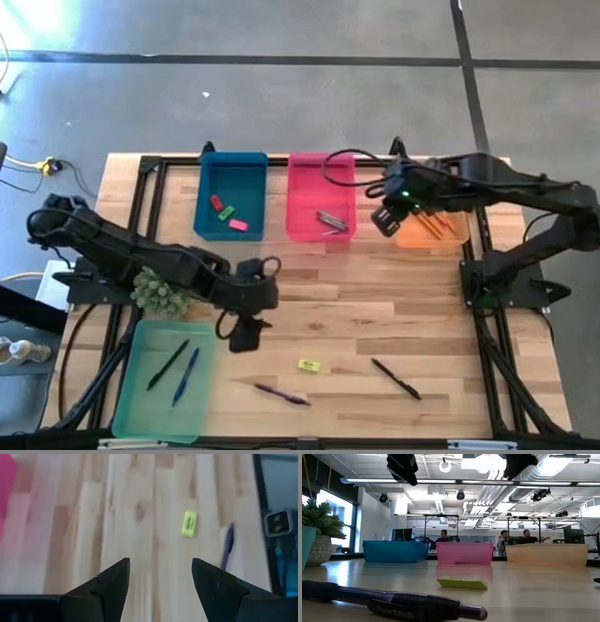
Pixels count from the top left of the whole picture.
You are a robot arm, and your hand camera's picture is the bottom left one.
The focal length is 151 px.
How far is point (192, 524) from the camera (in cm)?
28.8
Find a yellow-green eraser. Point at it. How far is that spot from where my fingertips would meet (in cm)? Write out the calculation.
Where the fingertips would meet: at (164, 565), depth ≈ 11.0 cm
Yellow-green eraser: at (189, 523), depth ≈ 28.7 cm
Ahead = object depth - fingertip depth = 28.7 - 11.0 = 17.7 cm
Right of the fingertips ≈ 6.5 cm
Down from the fingertips ≈ -5.0 cm
Straight-line distance = sqrt(ahead^2 + right^2 + down^2) = sqrt(17.7^2 + 6.5^2 + (-5.0)^2) = 19.5 cm
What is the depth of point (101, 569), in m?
0.258
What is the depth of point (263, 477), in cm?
33.1
